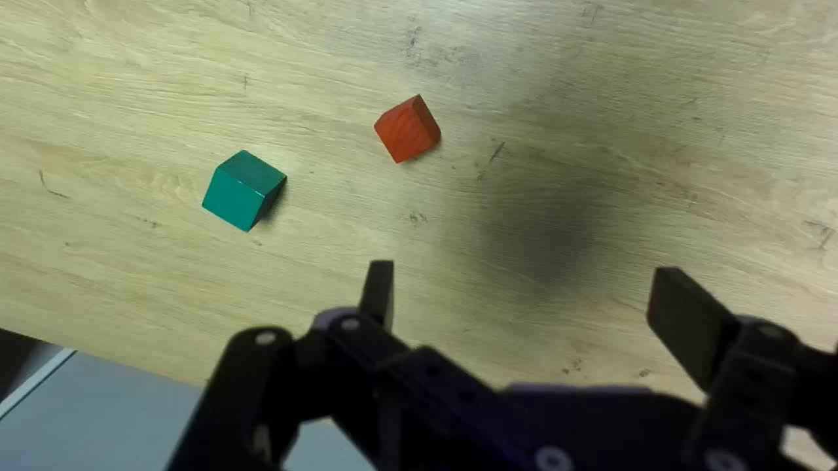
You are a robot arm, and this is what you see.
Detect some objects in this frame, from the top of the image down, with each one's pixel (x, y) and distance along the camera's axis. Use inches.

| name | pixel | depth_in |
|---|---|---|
| red wooden cube | [408, 129] | 15.7 |
| green cube | [244, 187] | 17.5 |

